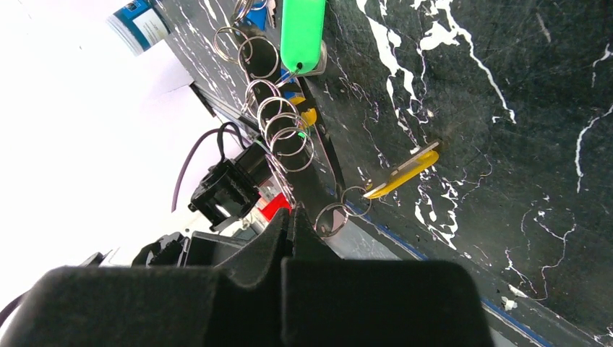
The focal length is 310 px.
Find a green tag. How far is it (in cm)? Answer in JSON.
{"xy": [296, 61], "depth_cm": 17.3}
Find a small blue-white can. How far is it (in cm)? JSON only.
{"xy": [136, 23], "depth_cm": 47.1}
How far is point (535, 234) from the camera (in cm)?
16.7
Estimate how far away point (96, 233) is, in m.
0.711
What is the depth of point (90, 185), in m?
0.660
